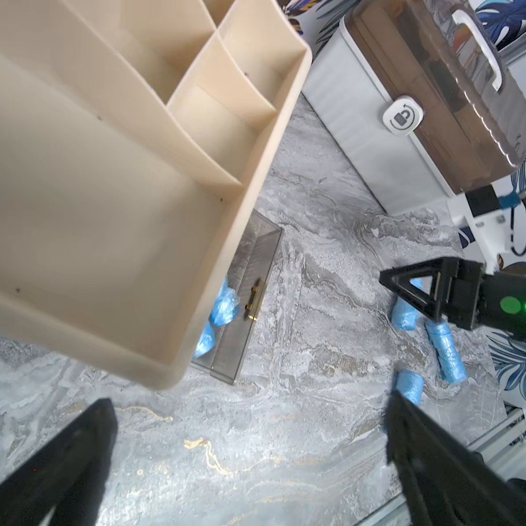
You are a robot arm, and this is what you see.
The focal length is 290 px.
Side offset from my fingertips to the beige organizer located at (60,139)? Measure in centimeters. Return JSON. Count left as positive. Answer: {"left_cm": 8.9}
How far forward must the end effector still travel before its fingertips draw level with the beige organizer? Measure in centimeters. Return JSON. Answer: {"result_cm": 7.9}
